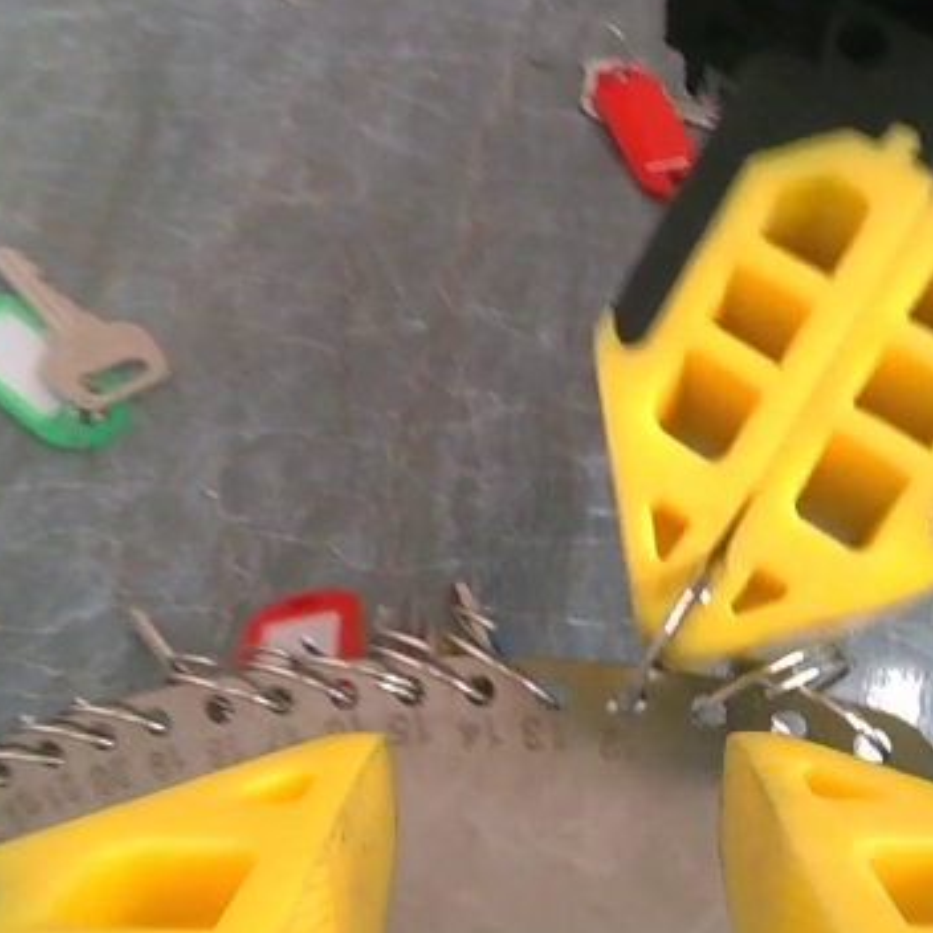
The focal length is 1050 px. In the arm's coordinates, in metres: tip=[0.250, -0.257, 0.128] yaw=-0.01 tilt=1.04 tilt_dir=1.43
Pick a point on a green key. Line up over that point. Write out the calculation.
Green key: pixel (49, 361)
Spot straight below the gripper: (430, 923)
Offset right in the picture ≈ -0.092 m
Offset up in the picture ≈ 0.109 m
Picture right, in the arm's axes = (cos(yaw), sin(yaw)) = (cos(-0.01), sin(-0.01)) = (1.000, -0.010)
Picture up, in the arm's axes = (-sin(yaw), cos(yaw)) = (0.010, 1.000)
Move = offset right * picture right + offset up * picture up = -0.092 * (1.000, -0.010) + 0.109 * (0.010, 1.000) = (-0.091, 0.110) m
Goal = tip + move = (0.250, -0.257) + (-0.091, 0.110) = (0.159, -0.147) m
Length of the move = sqrt((-0.091)^2 + 0.110^2) = 0.143 m
Lined up to begin with (within 0.02 m)? 0.143 >= 0.02, so no
